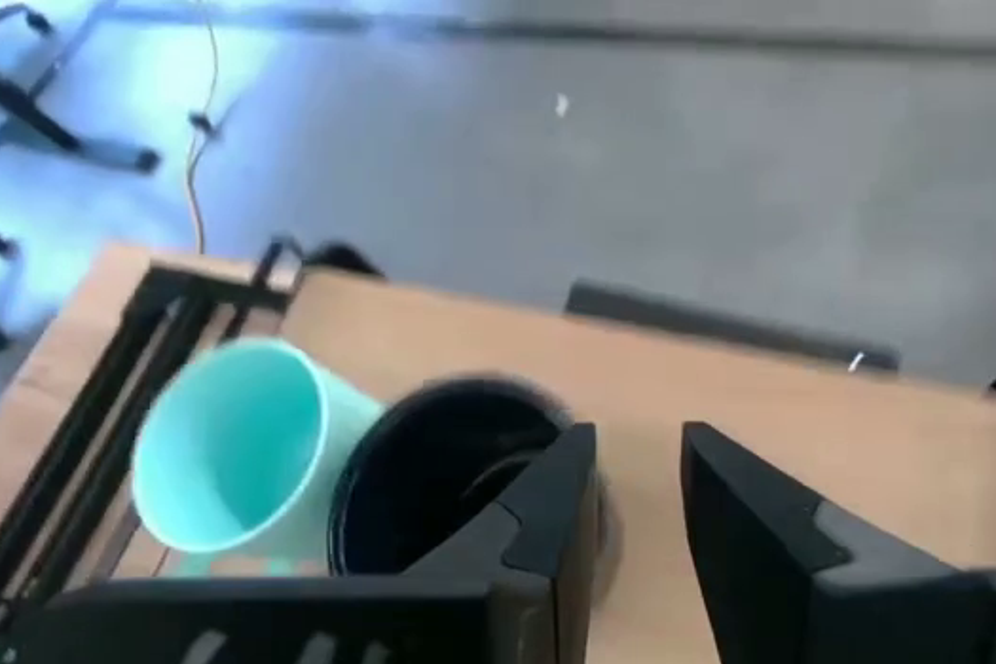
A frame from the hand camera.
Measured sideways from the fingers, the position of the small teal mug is 16.6 centimeters left.
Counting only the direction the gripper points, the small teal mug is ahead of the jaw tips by 16.0 centimeters.
